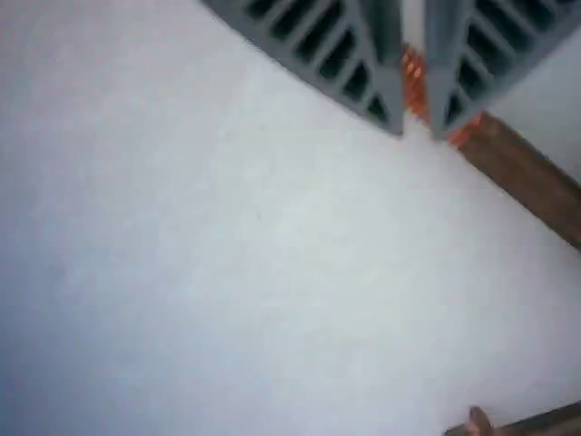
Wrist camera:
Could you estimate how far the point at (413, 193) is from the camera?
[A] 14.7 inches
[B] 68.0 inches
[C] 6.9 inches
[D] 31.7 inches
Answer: [C] 6.9 inches
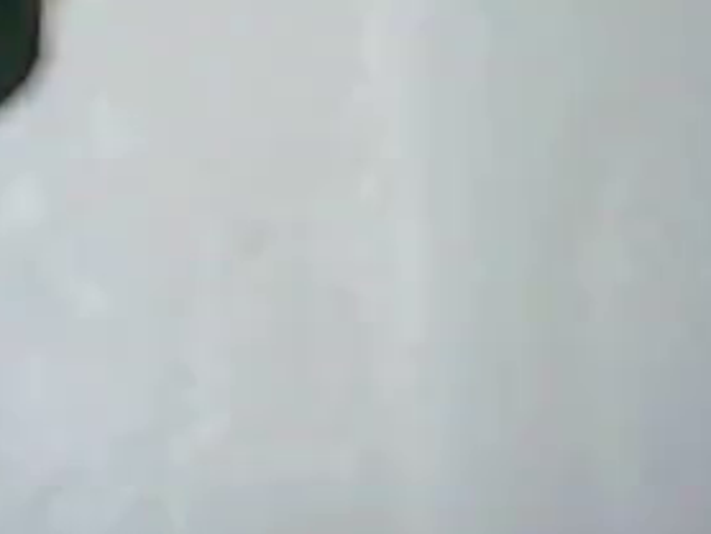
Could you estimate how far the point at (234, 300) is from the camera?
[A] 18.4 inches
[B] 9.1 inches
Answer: [B] 9.1 inches
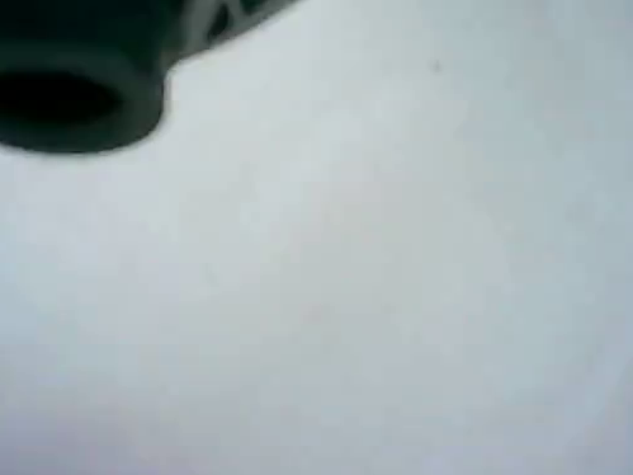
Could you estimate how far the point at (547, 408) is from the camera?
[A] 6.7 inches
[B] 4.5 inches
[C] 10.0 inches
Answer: [C] 10.0 inches
